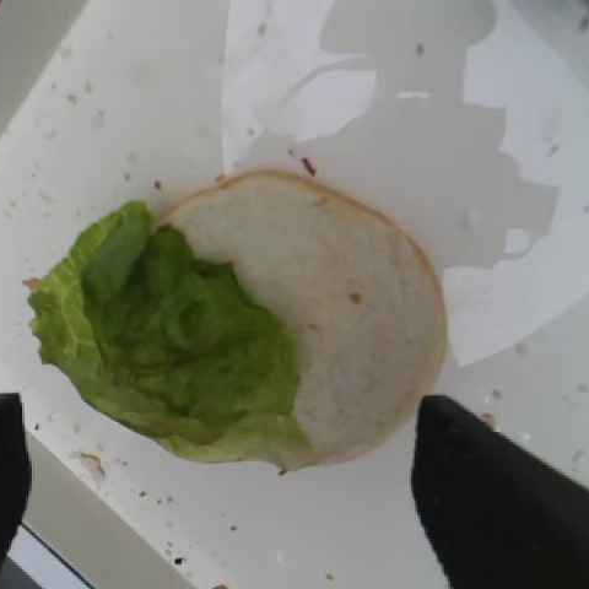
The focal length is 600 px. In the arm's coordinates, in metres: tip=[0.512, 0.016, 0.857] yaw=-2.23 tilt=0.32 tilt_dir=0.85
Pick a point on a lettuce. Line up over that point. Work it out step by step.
Lettuce: pixel (162, 342)
Where the gripper would land: (281, 326)
Offset right in the picture ≈ -0.029 m
Offset up in the picture ≈ -0.001 m
Picture right, in the arm's axes = (cos(yaw), sin(yaw)) = (cos(-2.23), sin(-2.23)) = (-0.612, -0.790)
Picture up, in the arm's axes = (-sin(yaw), cos(yaw)) = (0.790, -0.612)
Move = offset right × picture right + offset up × picture up = -0.029 × (-0.612, -0.790) + (-0.001) × (0.790, -0.612) = (0.017, 0.024) m
Target = tip + move = (0.512, 0.016) + (0.017, 0.024) = (0.529, 0.040) m
Distance to move = √(0.017² + 0.024²) = 0.029 m
Lined up before moving (within 0.02 m)? 0.029 ≥ 0.02, so no
